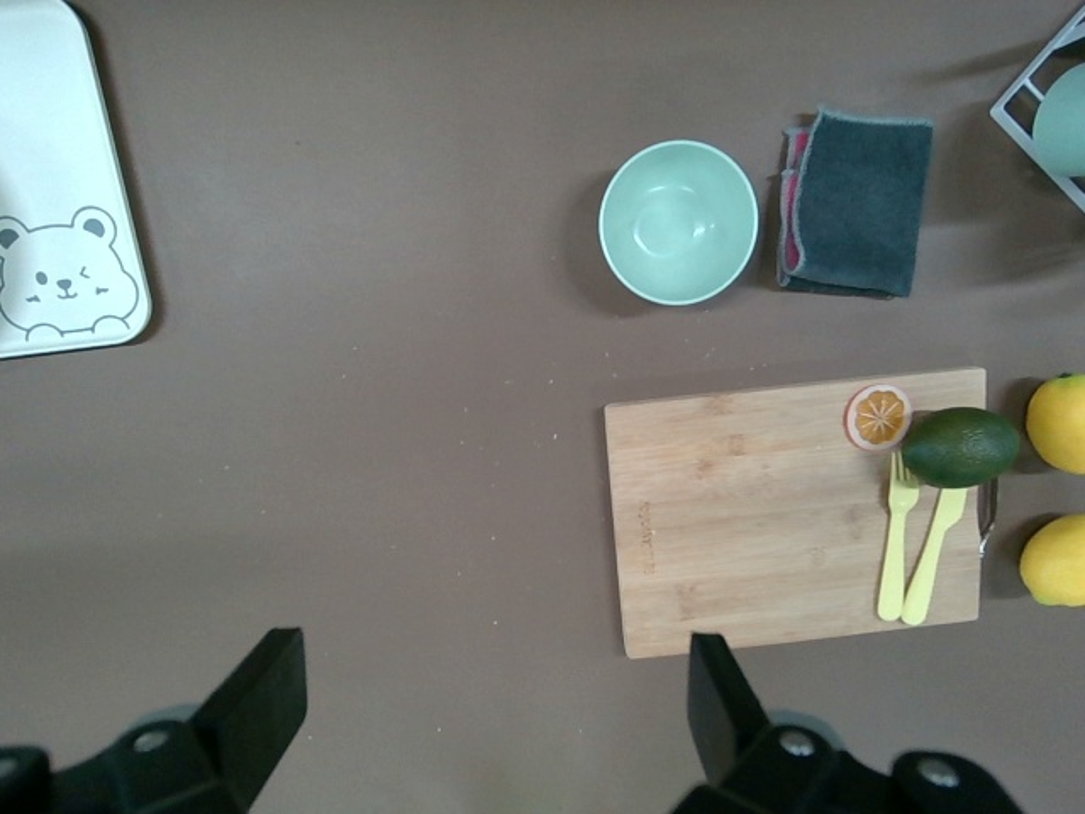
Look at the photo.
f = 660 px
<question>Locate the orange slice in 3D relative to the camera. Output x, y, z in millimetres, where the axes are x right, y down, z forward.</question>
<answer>[283, 1, 556]</answer>
